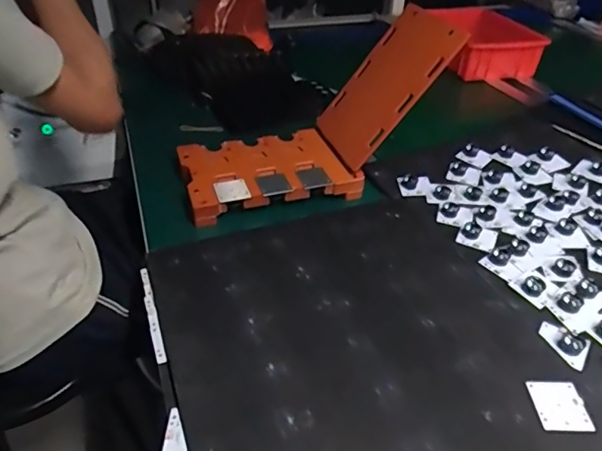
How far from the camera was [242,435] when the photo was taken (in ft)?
1.32

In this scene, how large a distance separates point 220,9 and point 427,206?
68.2 centimetres

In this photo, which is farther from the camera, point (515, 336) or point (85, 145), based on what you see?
point (85, 145)

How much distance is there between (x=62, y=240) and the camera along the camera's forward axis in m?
0.60

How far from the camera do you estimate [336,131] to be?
743 mm

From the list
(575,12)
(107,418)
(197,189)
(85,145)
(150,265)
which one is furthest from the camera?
(575,12)

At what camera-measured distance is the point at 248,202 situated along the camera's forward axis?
654 mm

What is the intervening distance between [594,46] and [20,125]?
151.7 cm

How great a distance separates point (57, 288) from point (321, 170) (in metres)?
0.38

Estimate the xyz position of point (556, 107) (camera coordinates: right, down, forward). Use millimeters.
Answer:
(461, -212, 862)

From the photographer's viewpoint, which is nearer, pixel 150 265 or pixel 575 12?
pixel 150 265

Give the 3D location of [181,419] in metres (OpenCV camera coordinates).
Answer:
(-0.105, 0.170, 0.417)

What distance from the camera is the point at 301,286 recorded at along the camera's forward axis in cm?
54.0

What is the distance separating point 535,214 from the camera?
0.66 metres

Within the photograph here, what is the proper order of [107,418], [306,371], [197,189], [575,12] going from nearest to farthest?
[306,371] → [197,189] → [107,418] → [575,12]

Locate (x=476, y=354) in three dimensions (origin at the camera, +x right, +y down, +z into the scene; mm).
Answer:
(176, 130, 480)

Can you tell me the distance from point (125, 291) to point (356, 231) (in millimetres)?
323

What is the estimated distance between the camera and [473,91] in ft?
3.60

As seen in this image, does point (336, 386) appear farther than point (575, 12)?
No

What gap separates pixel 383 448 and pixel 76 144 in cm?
83.0

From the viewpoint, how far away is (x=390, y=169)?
75.8 cm

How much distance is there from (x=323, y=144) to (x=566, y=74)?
3.610 ft

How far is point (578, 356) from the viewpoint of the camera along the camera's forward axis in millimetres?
485
